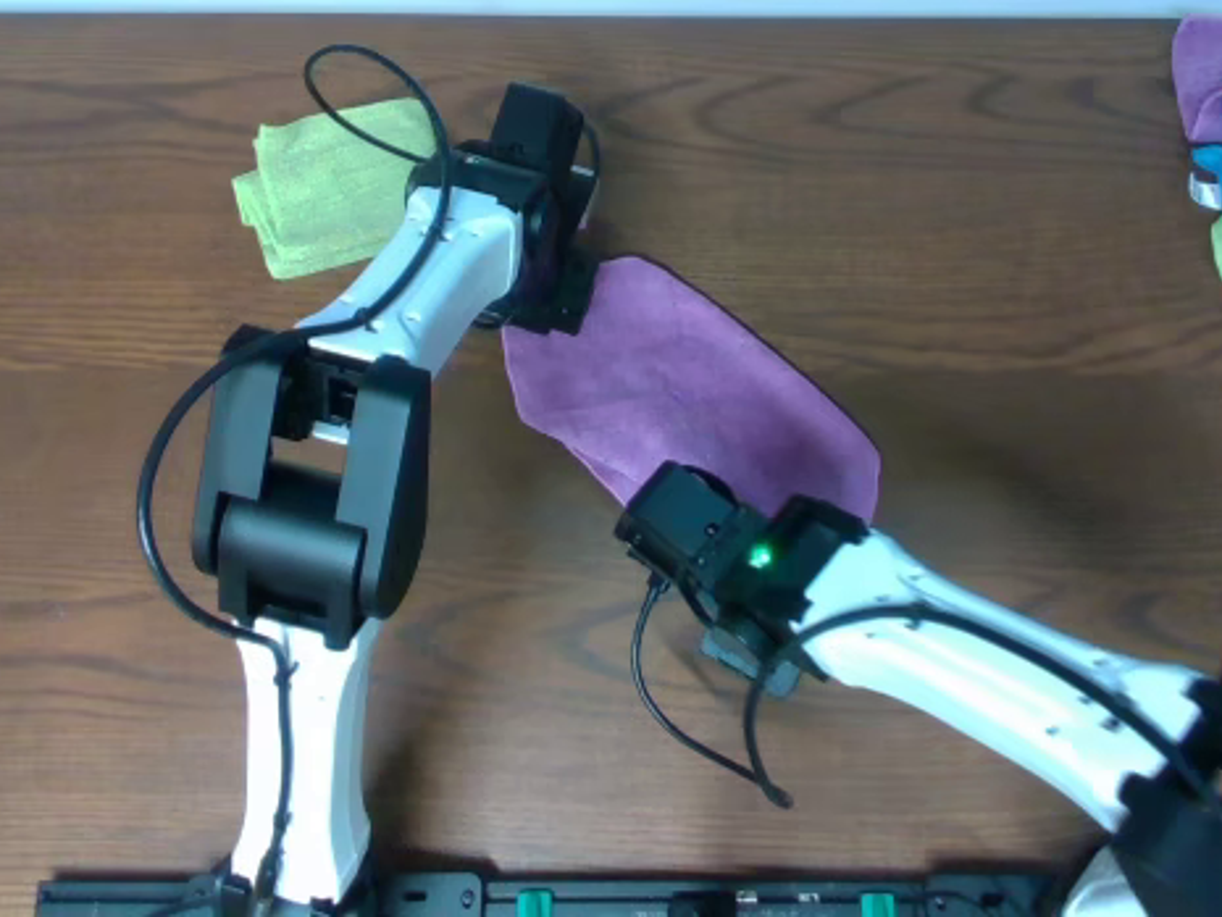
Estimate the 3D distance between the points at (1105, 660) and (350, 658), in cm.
34.6
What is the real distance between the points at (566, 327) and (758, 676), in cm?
29.5
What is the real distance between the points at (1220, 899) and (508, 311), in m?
0.618
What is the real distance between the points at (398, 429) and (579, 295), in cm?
37.3
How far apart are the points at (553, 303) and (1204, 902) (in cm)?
60.3
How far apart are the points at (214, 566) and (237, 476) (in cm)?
4.8
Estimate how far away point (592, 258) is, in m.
0.887
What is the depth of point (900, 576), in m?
0.546
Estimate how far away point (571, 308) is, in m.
0.883
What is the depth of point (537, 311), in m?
0.883
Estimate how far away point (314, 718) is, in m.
0.600
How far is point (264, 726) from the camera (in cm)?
60.6
